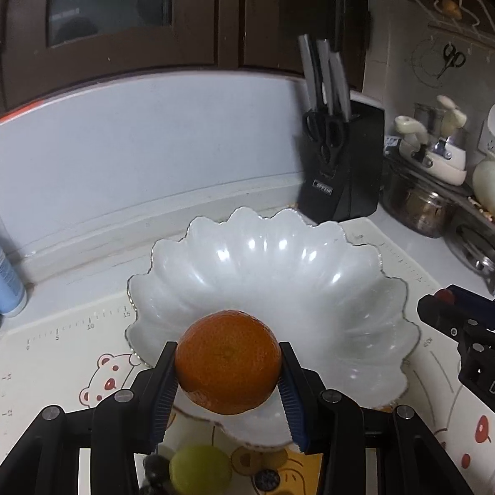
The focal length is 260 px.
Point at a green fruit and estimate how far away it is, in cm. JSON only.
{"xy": [201, 470], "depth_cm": 14.3}
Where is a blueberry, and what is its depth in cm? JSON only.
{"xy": [266, 480], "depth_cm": 15.9}
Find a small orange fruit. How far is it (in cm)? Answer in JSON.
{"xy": [229, 356], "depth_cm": 9.2}
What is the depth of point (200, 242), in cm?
30.7
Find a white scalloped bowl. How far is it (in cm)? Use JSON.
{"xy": [321, 292], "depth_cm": 30.7}
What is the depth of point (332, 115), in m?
0.30
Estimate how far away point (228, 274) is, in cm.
32.1
